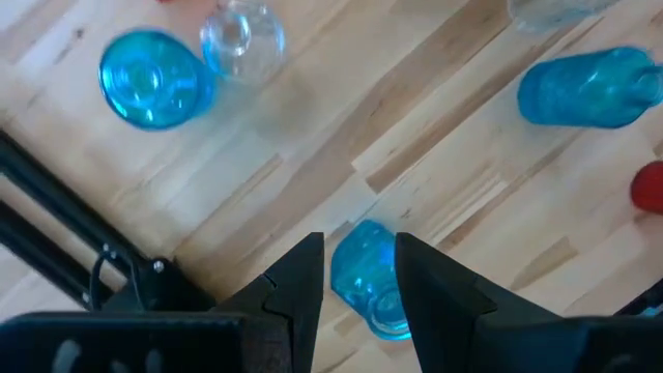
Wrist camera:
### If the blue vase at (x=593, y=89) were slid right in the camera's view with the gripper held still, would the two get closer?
no

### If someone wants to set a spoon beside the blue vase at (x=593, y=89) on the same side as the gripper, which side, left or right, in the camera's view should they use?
left

